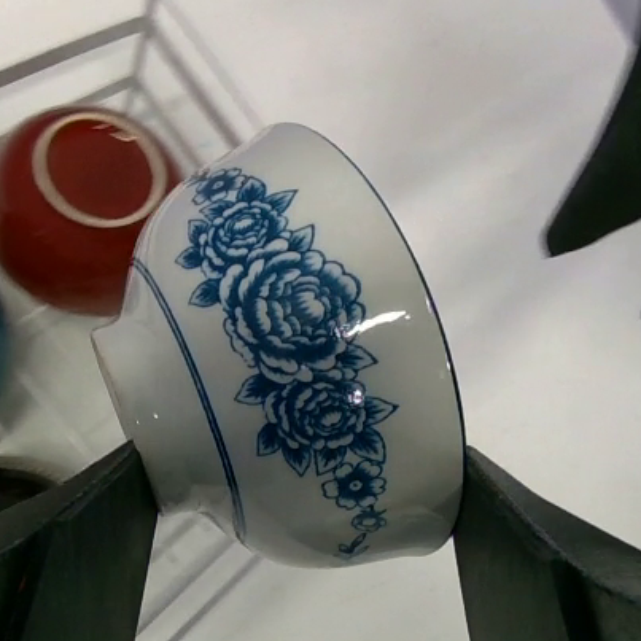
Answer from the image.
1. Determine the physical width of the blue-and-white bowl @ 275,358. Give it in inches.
2.7 inches
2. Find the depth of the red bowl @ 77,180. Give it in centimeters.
29.8 centimeters
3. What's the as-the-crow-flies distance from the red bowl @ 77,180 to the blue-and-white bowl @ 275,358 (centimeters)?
23.4 centimeters
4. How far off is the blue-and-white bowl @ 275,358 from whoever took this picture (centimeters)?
11.5 centimeters
